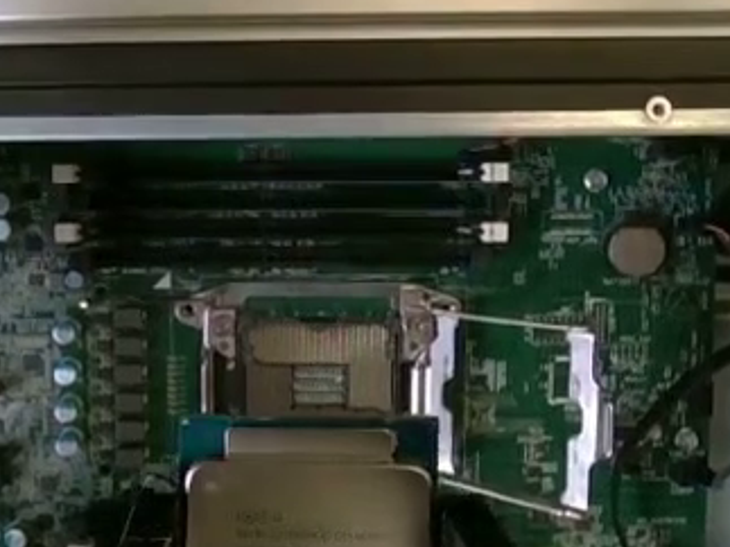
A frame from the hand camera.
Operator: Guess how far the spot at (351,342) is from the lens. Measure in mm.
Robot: Roughly 325 millimeters.
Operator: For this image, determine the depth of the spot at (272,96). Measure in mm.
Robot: Roughly 169 millimeters.
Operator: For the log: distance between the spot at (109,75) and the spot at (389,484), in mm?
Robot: Roughly 91 millimeters.
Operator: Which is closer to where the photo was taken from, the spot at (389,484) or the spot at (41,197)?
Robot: The spot at (389,484).
